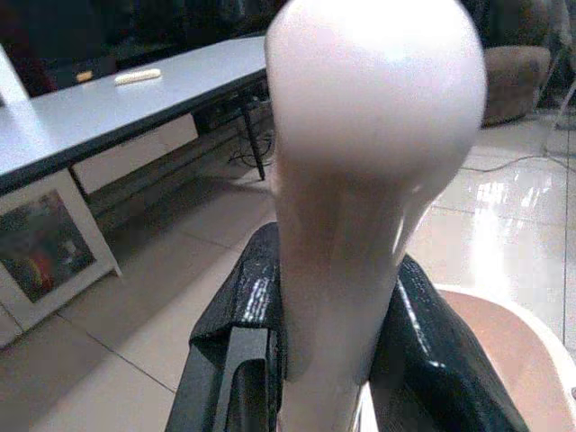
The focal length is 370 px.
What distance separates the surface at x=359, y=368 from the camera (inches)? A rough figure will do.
3 inches

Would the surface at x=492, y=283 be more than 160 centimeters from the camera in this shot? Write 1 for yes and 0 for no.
0

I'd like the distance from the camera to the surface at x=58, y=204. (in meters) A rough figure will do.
1.14 meters

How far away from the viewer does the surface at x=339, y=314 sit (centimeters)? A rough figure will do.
6 centimeters

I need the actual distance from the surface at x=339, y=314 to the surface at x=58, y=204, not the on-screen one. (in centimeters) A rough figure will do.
130 centimeters

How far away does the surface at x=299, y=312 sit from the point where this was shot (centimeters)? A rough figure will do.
6 centimeters

